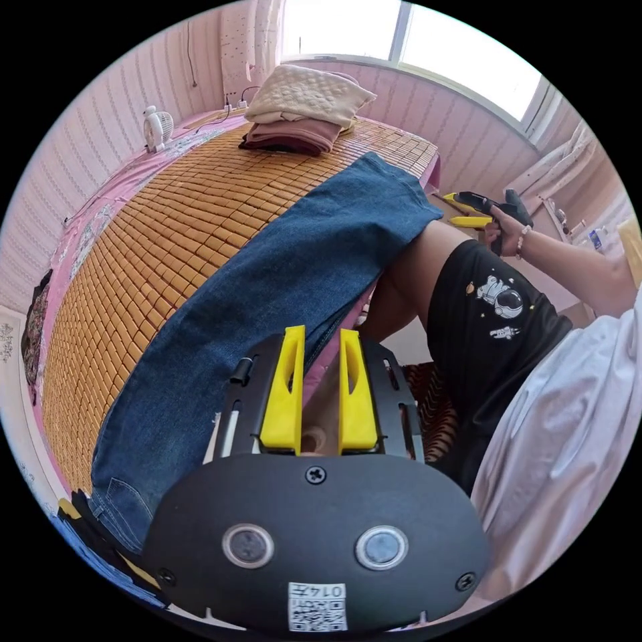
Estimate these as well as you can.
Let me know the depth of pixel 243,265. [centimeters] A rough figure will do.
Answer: 24cm
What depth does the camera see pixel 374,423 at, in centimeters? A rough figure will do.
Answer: 7cm
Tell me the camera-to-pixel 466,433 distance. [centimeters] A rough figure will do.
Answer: 18cm
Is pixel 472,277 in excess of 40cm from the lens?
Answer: no
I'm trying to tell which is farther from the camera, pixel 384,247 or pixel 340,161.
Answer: pixel 340,161
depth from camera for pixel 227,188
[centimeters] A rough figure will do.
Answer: 33cm
